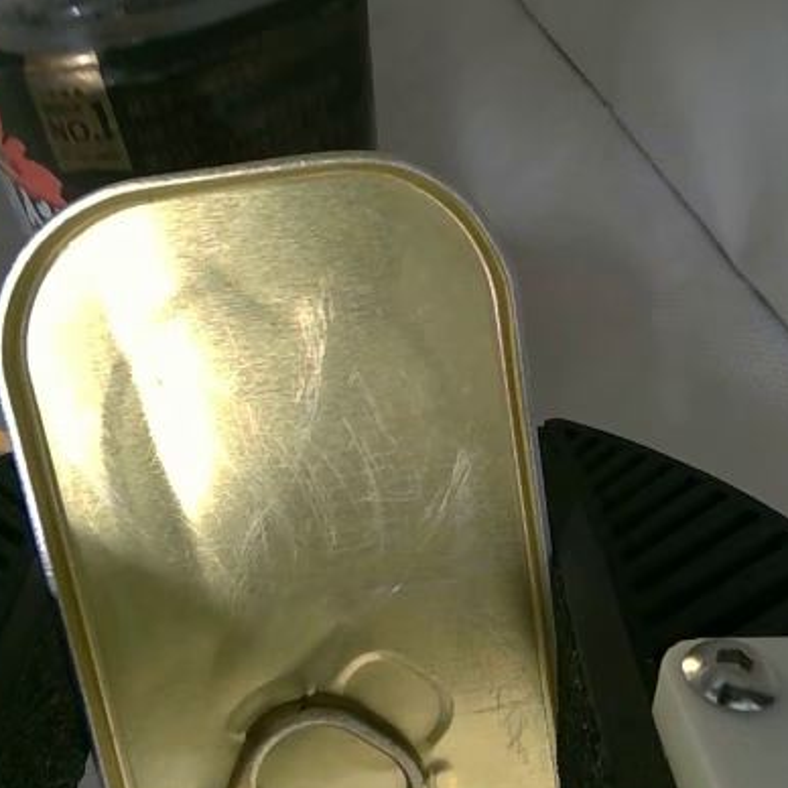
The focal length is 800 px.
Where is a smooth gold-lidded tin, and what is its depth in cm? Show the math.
Pixel: (258, 358)
Edge pixels: (48, 566), (539, 501)
Size in pixels = √((539 − 48)² + (566 − 501)²) = 495 px
Physical size ≈ 5.4 cm
Depth = focal length × physical size / size in pixels = 800 × 5.4 / 495 = 8.7 cm
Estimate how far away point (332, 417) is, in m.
0.087
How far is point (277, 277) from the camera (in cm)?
8.5
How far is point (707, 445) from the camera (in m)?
0.209
